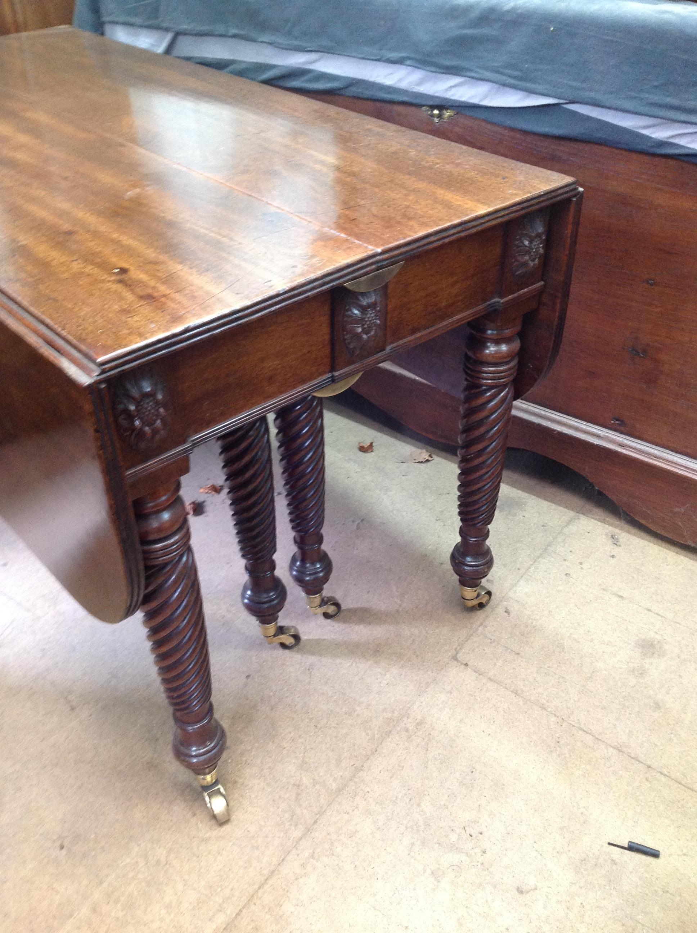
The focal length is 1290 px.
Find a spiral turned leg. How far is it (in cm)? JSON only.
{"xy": [181, 636], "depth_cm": 179.0}
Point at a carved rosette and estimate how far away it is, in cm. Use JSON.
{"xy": [142, 410], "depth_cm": 153.6}
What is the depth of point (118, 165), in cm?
192.9
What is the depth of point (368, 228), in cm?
171.2
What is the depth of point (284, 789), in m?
2.03
